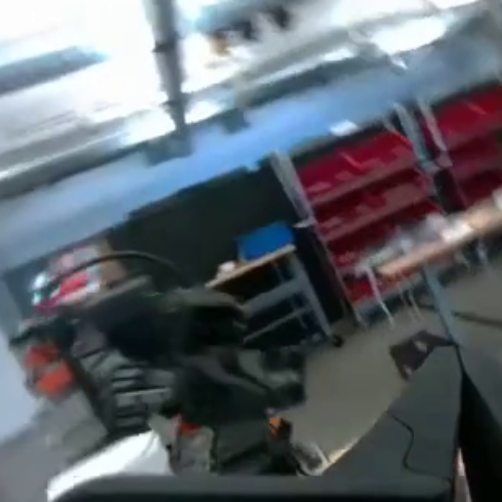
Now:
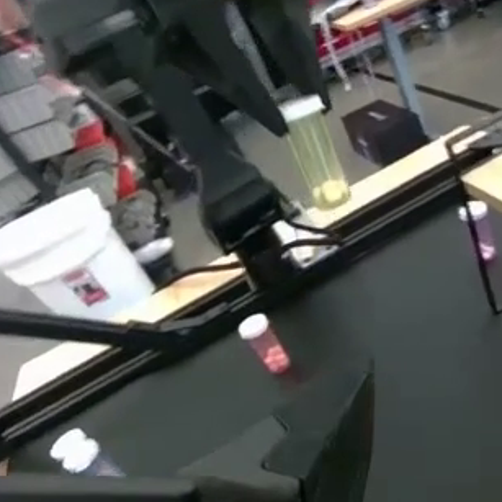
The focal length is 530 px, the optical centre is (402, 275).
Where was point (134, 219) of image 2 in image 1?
[192, 456]
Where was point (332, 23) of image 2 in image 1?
[376, 270]
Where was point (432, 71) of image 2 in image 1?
[474, 298]
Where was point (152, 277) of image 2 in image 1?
out of view
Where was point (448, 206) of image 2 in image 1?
hidden
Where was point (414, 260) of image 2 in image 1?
out of view
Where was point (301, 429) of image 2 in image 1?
on the gripper
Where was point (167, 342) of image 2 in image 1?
out of view
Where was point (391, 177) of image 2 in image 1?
hidden
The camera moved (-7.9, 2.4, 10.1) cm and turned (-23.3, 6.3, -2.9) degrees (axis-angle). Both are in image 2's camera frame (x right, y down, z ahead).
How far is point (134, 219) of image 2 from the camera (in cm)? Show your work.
In image 1: (192, 456)
Lens distortion: small
Corrected for the turn = (192, 456) rotated by (23.3, -6.3, 2.9) degrees = (130, 225)
Disparity in y = 225 - 219 = 6 px, too small to triangulate
Estimated depth ≈ 262.1 cm
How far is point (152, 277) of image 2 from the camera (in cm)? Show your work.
In image 1: out of view, so can't triangulate
Estimated depth ≈ 253.4 cm
